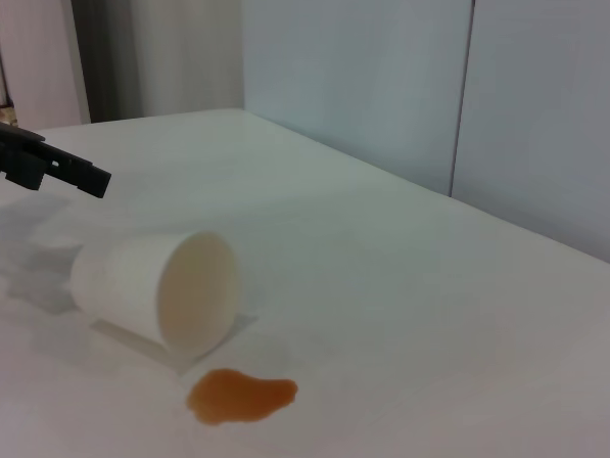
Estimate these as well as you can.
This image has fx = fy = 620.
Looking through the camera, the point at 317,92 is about 80 centimeters away.
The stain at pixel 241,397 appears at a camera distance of 34 centimeters.
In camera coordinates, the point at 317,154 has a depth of 76 centimeters.
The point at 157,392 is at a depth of 34 centimeters.
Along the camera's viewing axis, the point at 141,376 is 35 centimeters out.
